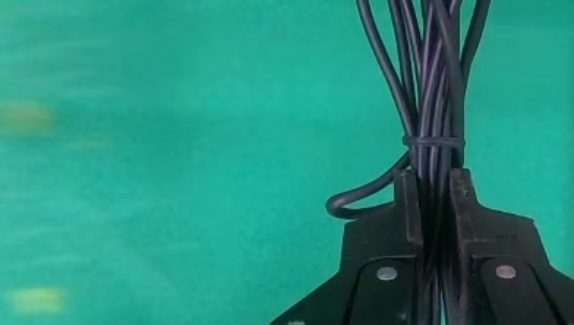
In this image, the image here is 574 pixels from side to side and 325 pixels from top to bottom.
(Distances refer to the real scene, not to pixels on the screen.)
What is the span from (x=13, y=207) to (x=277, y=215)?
0.379ft

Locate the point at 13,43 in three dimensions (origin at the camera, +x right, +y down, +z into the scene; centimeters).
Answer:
(-10.8, -4.8, 28.1)

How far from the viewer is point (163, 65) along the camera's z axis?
30.2 centimetres

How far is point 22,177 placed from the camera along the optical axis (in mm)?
287

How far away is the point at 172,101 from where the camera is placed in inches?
11.98

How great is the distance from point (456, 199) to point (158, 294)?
0.21m

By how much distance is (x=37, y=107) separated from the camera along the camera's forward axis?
0.938 ft

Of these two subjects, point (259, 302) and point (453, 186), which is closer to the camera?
point (453, 186)

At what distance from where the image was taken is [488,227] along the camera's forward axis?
0.408 ft

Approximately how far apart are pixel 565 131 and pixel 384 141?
0.13m

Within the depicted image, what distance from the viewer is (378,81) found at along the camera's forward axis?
1.116ft

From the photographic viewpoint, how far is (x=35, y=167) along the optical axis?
11.33 inches

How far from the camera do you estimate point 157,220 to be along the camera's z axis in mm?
307

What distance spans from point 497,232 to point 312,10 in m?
0.22

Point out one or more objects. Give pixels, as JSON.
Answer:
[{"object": "cord", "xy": [429, 16]}]

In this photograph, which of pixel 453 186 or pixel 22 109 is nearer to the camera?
pixel 453 186

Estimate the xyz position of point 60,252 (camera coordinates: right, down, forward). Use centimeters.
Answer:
(-9.6, 3.9, 29.4)

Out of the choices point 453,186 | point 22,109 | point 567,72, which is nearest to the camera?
point 453,186
